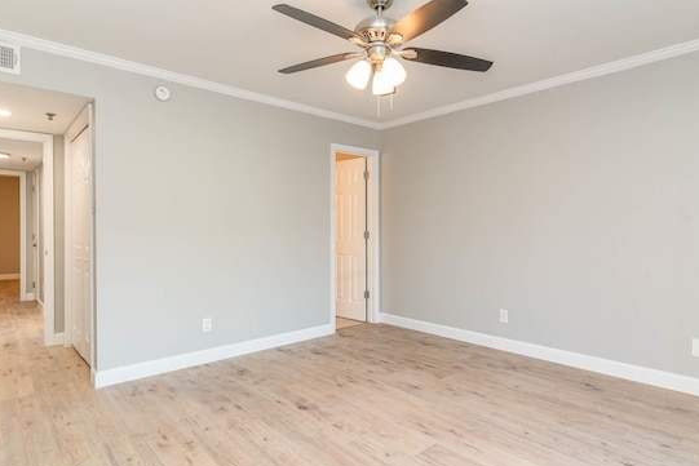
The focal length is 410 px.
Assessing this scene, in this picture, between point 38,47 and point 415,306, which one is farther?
point 415,306

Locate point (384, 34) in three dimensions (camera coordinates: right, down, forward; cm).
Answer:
(19, -105, 215)

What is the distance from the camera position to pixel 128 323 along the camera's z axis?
3363 mm

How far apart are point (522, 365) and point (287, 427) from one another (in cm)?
218

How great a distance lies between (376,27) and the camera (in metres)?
2.11

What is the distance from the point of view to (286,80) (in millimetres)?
3670

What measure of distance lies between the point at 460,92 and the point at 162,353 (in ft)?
11.9

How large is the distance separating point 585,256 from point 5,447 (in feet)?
13.9

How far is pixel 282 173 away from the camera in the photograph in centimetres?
431

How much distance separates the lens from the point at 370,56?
2246 millimetres

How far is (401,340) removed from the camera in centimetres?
449

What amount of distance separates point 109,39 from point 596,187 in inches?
154

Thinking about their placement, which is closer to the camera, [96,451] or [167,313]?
[96,451]

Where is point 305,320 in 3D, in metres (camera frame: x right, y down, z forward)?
(-0.48, 0.97, 4.53)

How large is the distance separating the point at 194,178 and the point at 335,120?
1.83 m

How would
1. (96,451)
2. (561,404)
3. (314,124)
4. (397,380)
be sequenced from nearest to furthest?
(96,451), (561,404), (397,380), (314,124)

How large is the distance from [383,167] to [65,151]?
11.7 ft

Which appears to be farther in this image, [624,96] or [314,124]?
[314,124]

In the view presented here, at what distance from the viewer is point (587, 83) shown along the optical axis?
3414mm

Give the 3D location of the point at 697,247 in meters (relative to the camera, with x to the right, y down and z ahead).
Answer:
(2.54, 0.10, 2.89)

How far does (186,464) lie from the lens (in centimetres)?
216

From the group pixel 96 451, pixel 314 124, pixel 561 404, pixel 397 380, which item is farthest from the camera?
pixel 314 124

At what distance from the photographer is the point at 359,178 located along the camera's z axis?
5362 millimetres
